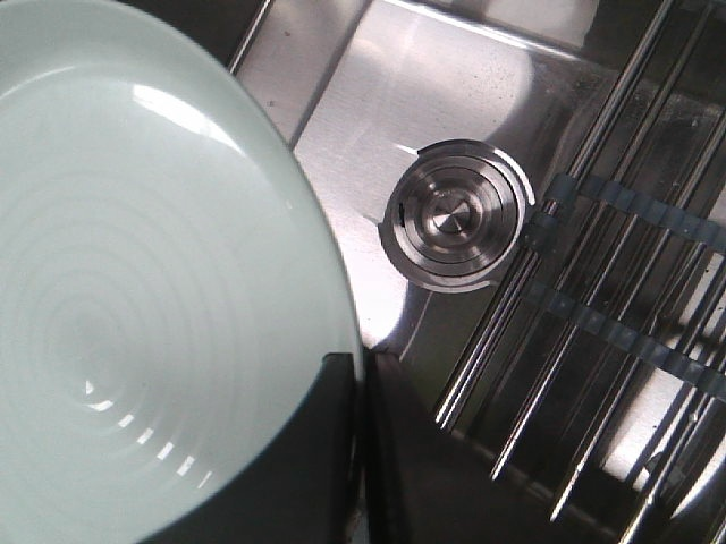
1. Can you tell how far the spot at (546, 338) is from the camera?
(A) 73.1 cm
(B) 121.1 cm
(C) 44.1 cm
C
2. Taking depth into account, what's the distance between the spot at (546, 338) and the spot at (107, 312)?
(A) 36.3 cm
(B) 24.8 cm
(C) 16.9 cm
(D) 11.6 cm
A
3. Is the spot at (590, 483) nearer to the point the photo was taken from than the spot at (107, 312)?
(A) Yes
(B) No
B
